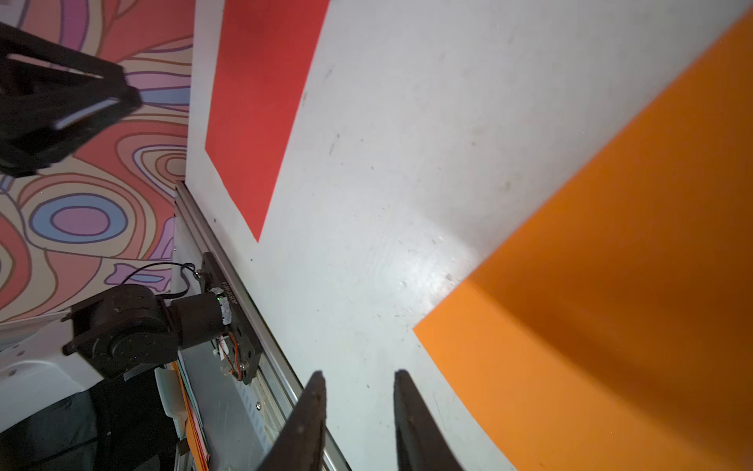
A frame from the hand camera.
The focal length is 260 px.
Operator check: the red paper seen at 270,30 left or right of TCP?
left
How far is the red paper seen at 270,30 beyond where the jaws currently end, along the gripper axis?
25.3cm
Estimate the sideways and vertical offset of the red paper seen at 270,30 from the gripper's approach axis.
left: 9.5cm; up: 14.0cm
